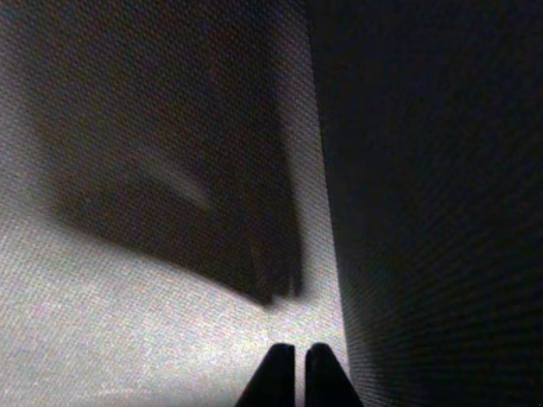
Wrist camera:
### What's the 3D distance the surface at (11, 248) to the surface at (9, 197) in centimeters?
1.1 centimetres

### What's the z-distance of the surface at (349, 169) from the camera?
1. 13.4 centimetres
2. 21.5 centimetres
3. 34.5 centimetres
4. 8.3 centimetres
4

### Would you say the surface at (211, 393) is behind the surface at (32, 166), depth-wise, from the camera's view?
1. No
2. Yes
2

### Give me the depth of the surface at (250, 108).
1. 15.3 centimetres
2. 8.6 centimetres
2

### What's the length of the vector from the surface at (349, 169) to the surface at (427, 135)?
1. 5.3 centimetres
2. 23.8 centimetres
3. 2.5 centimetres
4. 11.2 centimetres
3

